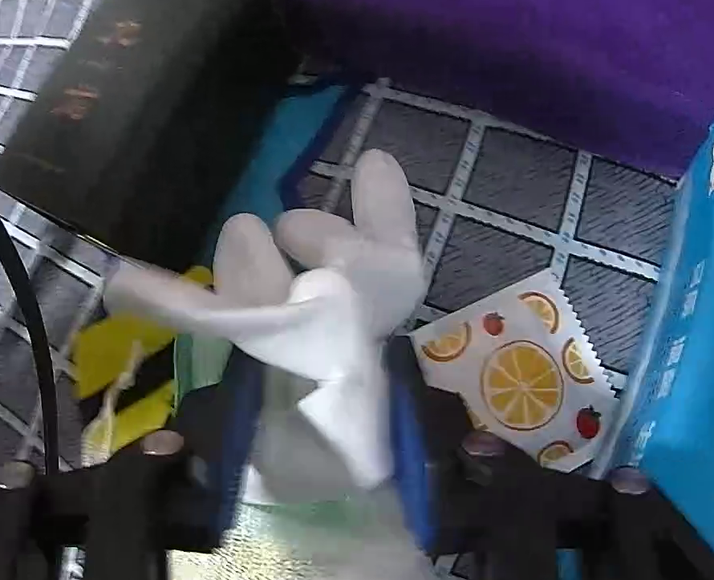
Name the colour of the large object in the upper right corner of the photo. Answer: It is purple.
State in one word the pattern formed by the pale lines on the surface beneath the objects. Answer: Grid
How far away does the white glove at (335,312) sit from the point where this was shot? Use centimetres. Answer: 10.5
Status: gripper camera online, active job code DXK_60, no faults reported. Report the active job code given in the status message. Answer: The code is DXK_60.
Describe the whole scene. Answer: A gripper at the bottom of the view is holding a white glove above a dark surface with a pale grid pattern. Around it are a white packet printed with citrus slices and strawberries, a bright blue item on the right, a purple object at the top and a dark box-like object at the upper left. Something with yellow and black stripes lies on the left.
